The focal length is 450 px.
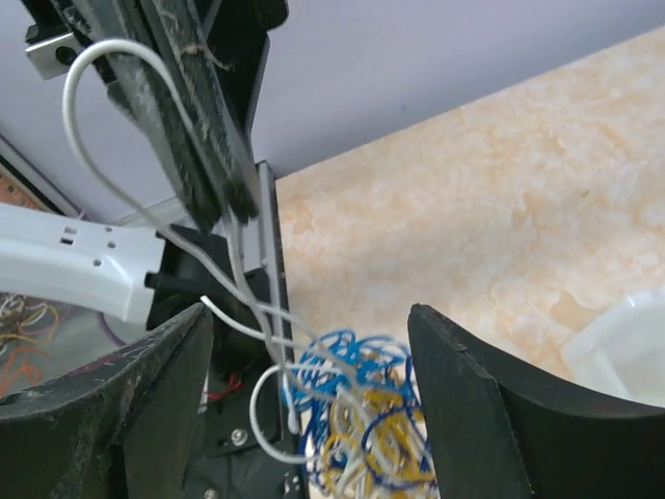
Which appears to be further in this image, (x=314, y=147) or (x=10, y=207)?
(x=314, y=147)

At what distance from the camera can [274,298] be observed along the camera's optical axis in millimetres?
486

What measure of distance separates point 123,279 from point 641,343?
0.365 m

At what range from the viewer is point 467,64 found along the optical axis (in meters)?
0.599

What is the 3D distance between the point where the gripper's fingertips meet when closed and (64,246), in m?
0.248

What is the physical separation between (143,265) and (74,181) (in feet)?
1.287

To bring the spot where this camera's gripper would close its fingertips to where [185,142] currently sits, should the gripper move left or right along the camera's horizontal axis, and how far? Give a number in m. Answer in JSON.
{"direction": "left", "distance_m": 0.020}

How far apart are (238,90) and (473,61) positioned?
0.563m

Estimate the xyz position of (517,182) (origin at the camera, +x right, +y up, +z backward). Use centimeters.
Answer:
(19.4, 7.0, -47.4)

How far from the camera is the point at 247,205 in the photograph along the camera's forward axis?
85mm

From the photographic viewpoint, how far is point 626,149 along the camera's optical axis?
452mm

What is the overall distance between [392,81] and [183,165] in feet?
1.869

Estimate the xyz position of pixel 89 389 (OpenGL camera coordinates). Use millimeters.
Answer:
(-43, -25, -78)

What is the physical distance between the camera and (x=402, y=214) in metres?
0.501

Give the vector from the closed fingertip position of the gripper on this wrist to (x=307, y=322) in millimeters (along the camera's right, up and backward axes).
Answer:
(-19, -52, -305)

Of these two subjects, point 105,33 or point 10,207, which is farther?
point 10,207

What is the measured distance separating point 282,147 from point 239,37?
52.7 cm

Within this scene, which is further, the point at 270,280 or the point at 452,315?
the point at 270,280

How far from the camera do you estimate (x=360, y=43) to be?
0.558 meters

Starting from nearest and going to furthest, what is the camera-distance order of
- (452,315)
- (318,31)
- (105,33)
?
(105,33) → (452,315) → (318,31)

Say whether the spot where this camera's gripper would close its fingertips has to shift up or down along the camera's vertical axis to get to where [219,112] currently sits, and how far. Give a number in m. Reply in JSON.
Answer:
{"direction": "up", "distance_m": 0.046}

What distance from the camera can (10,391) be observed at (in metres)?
0.521

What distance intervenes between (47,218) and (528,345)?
38.3 cm

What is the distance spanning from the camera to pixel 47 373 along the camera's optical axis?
522 mm

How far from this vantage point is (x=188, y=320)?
0.408 ft

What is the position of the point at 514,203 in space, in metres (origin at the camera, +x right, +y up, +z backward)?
(0.185, 0.047, -0.459)

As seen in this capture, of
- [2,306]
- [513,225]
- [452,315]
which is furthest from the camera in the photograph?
[2,306]
